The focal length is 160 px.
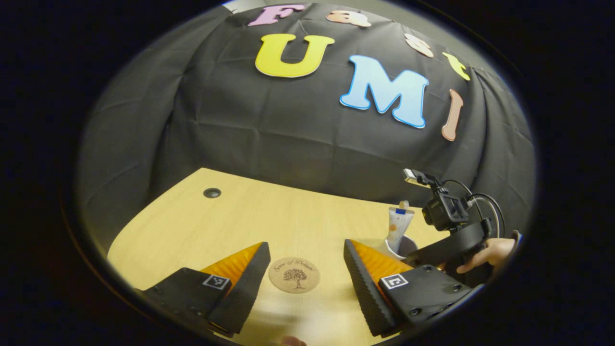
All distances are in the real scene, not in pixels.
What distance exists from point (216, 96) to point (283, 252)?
829 millimetres

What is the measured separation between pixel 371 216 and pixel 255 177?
55.6 cm

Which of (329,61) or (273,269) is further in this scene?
(329,61)

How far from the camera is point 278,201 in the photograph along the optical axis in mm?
513

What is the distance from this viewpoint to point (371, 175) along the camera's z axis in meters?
0.679

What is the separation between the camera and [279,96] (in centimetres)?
60.6

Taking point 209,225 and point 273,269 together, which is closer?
point 273,269

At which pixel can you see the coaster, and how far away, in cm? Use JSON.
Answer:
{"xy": [293, 275], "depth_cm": 23.9}

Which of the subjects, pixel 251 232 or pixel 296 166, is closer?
pixel 251 232

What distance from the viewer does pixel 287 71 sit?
1.853 ft

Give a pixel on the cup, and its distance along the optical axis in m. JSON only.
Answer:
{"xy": [402, 246], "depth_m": 0.265}

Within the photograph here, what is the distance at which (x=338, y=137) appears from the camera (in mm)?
636

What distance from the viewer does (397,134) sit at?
1.948ft

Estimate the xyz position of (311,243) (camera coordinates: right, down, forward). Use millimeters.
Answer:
(8, 190, 344)

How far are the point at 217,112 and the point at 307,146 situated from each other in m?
0.509

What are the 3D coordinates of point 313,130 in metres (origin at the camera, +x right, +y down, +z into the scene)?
(0.025, -0.223, 0.639)

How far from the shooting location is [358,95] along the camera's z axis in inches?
22.31

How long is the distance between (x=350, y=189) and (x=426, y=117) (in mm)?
579

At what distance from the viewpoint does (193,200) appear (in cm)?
37.0
